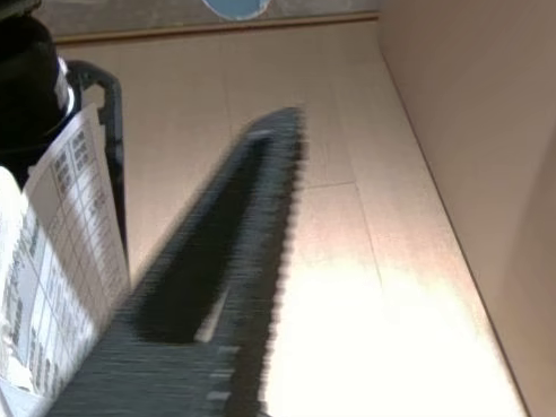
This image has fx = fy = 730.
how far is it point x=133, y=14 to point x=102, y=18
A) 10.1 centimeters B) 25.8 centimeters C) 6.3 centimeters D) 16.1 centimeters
C)
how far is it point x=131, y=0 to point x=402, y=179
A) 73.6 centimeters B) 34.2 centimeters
A)
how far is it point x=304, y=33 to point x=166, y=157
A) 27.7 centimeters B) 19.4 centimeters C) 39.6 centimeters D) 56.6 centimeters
C)
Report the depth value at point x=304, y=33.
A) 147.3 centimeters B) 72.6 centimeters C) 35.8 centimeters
A)
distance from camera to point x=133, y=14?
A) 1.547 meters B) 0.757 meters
A)
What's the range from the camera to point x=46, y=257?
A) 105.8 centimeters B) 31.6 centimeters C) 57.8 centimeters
B)
